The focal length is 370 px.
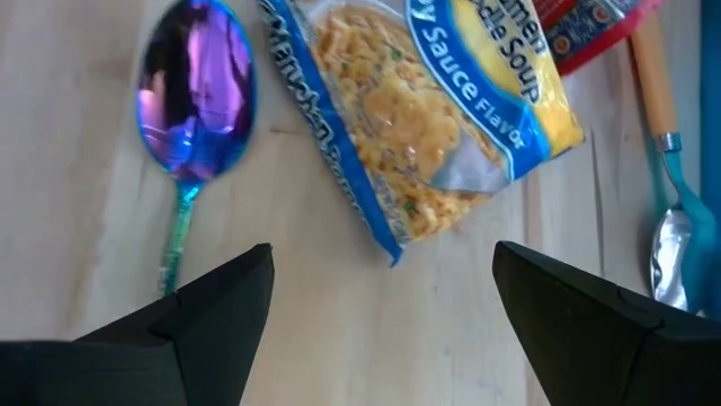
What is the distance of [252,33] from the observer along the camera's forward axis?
16.0 centimetres

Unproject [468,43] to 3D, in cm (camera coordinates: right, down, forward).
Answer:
(4.3, -6.2, 14.4)

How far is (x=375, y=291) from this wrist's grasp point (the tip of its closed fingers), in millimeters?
49

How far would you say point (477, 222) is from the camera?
17.0 cm

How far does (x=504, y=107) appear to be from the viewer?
5.57 inches

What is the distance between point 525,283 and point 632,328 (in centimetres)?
3.0

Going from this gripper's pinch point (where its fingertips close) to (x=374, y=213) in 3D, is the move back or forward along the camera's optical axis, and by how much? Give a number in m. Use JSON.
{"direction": "forward", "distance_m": 0.031}

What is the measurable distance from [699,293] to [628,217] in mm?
52

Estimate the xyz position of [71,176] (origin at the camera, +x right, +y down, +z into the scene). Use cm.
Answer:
(-10.7, -0.9, 13.5)

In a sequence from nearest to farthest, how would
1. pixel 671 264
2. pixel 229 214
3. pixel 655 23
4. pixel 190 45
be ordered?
1. pixel 190 45
2. pixel 229 214
3. pixel 671 264
4. pixel 655 23

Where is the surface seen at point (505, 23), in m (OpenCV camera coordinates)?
(0.058, -0.070, 0.145)

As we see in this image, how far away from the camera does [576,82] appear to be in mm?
198

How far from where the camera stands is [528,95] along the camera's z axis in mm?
140

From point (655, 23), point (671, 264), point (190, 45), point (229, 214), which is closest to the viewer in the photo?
point (190, 45)

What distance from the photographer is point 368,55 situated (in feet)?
0.464

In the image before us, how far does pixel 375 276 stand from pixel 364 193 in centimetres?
3.8

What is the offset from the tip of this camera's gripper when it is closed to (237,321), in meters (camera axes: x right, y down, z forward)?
(-0.037, 0.008, -0.029)

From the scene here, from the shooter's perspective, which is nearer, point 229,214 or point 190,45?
point 190,45

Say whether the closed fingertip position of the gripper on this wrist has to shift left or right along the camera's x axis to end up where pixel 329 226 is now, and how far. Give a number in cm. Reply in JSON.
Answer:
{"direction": "left", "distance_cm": 2.3}

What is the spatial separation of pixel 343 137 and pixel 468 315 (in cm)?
9.4

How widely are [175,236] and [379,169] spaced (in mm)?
82

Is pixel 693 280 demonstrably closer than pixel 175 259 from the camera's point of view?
No

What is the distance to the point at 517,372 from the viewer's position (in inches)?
6.39

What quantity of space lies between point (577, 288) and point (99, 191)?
0.513 ft

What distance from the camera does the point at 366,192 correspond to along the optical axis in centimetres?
14.1

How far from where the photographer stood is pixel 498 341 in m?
0.163

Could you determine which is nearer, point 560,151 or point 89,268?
point 89,268
